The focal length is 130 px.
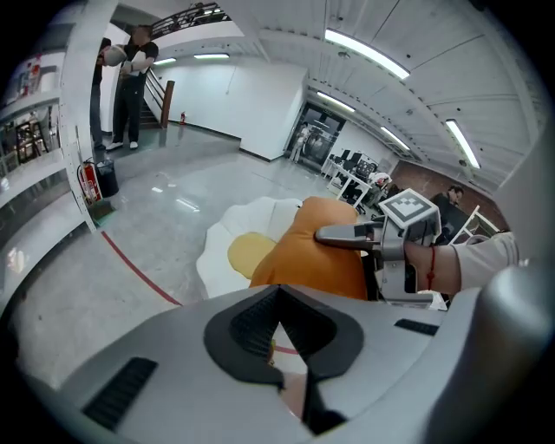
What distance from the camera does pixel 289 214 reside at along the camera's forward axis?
0.892 m

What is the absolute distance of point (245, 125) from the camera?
3109 millimetres

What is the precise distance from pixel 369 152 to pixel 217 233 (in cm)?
631.5

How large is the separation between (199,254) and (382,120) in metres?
5.461

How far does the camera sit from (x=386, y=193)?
3.001m

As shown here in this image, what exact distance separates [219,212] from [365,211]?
3.847 metres

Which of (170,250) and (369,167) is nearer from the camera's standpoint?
(170,250)

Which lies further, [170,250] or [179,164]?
[179,164]

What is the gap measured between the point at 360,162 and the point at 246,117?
3.132 metres

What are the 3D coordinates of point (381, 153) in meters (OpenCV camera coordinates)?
(4.375, -2.886, 4.287)

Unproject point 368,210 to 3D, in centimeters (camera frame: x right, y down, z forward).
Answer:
(290.1, -34.4, 364.4)

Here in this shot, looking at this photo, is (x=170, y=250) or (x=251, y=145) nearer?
(x=170, y=250)

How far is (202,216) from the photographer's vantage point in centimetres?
111.7

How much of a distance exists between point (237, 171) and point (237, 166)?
0.299 m

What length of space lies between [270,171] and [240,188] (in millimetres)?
1413

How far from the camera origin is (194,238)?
0.906 m

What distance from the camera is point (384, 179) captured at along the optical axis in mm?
2704

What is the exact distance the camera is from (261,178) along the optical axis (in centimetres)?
240.3

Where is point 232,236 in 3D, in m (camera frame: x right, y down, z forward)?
(-0.283, 0.096, 0.794)

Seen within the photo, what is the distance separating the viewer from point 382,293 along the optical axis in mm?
124

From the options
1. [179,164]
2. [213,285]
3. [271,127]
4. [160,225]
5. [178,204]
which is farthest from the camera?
[271,127]

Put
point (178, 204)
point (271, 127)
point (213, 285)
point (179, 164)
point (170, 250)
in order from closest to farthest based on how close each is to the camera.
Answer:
point (213, 285) < point (170, 250) < point (178, 204) < point (179, 164) < point (271, 127)

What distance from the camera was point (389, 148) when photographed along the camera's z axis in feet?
13.420
